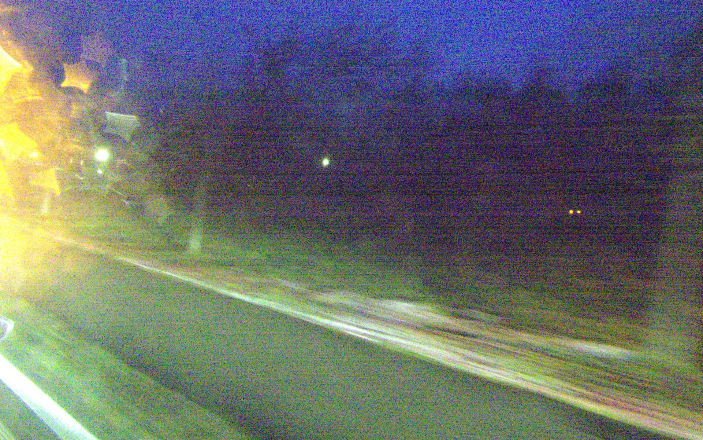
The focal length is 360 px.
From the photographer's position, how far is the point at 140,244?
12.3m

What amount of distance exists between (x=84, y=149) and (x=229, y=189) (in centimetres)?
848

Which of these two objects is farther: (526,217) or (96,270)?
(526,217)

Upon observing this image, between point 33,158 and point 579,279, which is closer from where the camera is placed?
point 579,279

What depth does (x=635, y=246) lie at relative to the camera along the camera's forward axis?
30.8 ft

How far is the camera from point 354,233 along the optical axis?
40.2 feet

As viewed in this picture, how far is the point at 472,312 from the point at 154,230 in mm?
13252

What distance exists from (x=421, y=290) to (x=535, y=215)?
5.00 meters

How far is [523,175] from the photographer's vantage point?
42.5 ft

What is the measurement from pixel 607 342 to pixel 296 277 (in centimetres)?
699

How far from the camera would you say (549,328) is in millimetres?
7148

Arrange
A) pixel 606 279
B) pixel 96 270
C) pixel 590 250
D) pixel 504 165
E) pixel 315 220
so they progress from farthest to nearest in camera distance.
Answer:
pixel 504 165
pixel 315 220
pixel 590 250
pixel 606 279
pixel 96 270

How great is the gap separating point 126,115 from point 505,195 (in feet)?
64.9

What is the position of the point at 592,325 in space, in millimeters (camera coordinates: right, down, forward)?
(4841, 1851, 7292)

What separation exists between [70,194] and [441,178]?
48.3m

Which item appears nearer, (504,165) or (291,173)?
(504,165)

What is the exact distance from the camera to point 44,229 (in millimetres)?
12449

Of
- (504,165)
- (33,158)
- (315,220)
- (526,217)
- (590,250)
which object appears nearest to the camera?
(590,250)

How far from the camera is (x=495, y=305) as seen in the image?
8.27 meters

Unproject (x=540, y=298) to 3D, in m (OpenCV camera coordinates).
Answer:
(4.35, 1.53, 8.36)

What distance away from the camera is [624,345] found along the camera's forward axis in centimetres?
646

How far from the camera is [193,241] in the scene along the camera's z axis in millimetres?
11177

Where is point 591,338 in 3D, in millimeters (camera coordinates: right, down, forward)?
(4426, 1936, 6710)
